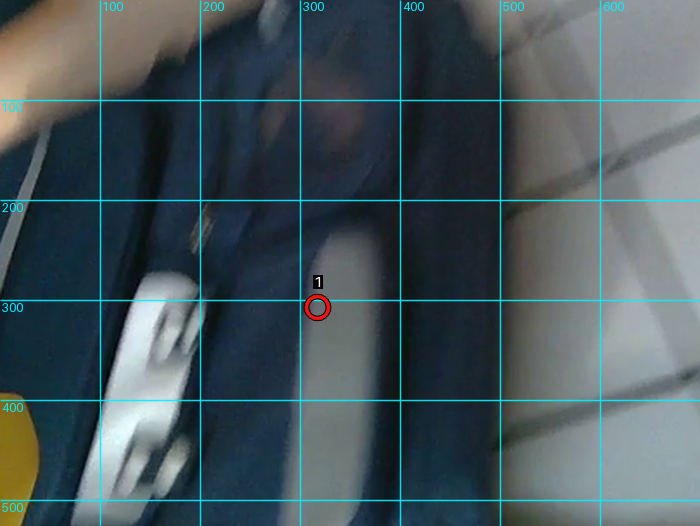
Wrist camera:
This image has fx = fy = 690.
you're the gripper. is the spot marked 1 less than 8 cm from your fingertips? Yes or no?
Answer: no
